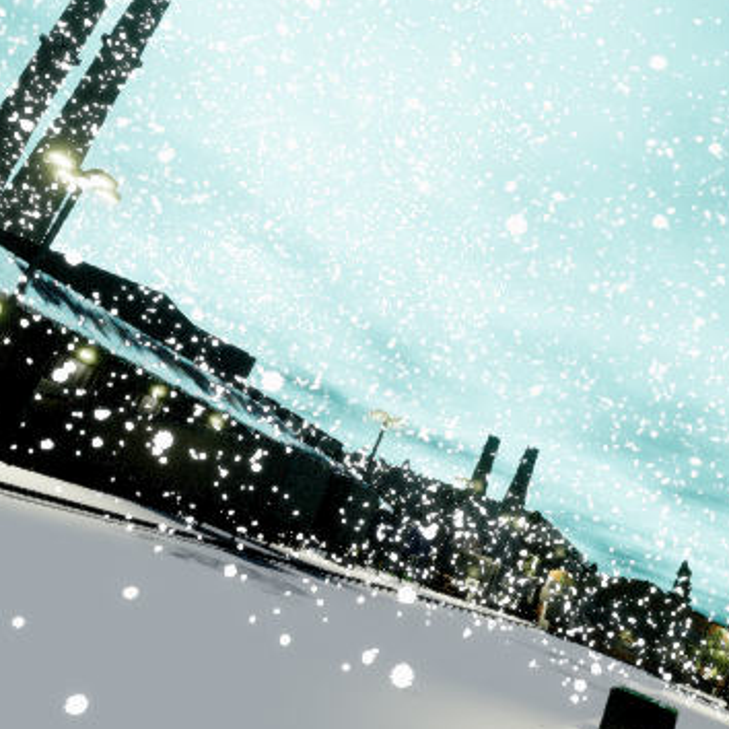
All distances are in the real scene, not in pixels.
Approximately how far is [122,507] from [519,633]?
34.2m

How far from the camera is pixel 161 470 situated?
28.6 m

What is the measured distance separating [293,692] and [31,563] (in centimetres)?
517

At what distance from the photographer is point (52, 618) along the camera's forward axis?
8649mm

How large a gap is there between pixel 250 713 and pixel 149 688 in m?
1.14

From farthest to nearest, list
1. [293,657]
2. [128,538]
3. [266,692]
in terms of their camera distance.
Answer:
[128,538] → [293,657] → [266,692]

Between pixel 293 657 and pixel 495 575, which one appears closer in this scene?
pixel 293 657

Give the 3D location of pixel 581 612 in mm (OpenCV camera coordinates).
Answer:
(25569, 29371, 72294)

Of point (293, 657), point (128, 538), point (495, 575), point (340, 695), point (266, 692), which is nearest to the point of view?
point (266, 692)

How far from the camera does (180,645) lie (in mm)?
9469

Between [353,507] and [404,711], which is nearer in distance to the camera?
[404,711]

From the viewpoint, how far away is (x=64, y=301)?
1246 inches

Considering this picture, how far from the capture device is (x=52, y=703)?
237 inches

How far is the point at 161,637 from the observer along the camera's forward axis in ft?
31.4

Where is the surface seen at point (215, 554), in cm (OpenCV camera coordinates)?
(-492, 664, 2304)

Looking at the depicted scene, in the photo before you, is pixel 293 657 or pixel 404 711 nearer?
pixel 404 711

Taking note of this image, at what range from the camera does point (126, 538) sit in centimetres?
1889

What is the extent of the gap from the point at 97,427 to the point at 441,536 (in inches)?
1857

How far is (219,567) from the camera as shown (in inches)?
790

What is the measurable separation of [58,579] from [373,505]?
2161 centimetres

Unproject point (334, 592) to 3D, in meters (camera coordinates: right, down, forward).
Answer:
(-1.03, 9.06, 25.66)

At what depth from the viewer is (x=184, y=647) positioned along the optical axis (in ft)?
31.0

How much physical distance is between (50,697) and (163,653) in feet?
9.02
